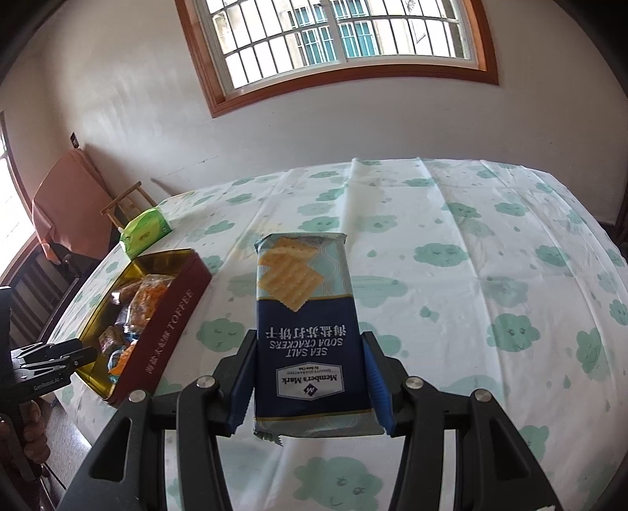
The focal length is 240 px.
> Under the convention that brightness falls off with distance from the lens in a depth image, which object shows up more brightly, the green tissue pack @ 149,226 or the cracker pack @ 310,378?
The cracker pack
> Pulling the green tissue pack @ 149,226 toward the side edge of the photo it's farthest from: right or left?
Right
> Leave the leftmost of the two items and take the other. Which one gets taken, the green tissue pack @ 149,226 or the cracker pack @ 310,378?
The cracker pack
